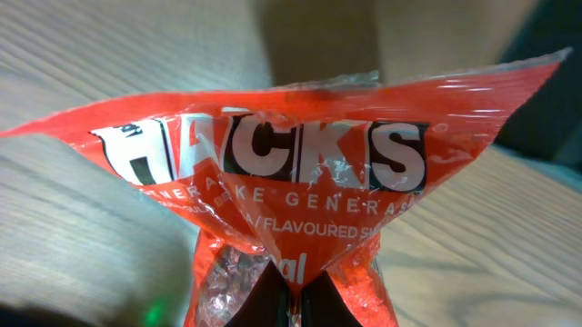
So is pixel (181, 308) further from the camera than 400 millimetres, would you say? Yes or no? No.
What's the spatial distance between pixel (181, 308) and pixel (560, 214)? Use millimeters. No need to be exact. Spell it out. Three hundred seventeen millimetres.
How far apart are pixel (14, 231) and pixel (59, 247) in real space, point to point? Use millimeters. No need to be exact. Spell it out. Thirty-four millimetres.
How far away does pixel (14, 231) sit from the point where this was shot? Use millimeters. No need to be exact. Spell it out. Two hundred twenty-eight millimetres.
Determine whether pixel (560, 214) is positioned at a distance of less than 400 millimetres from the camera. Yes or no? Yes.
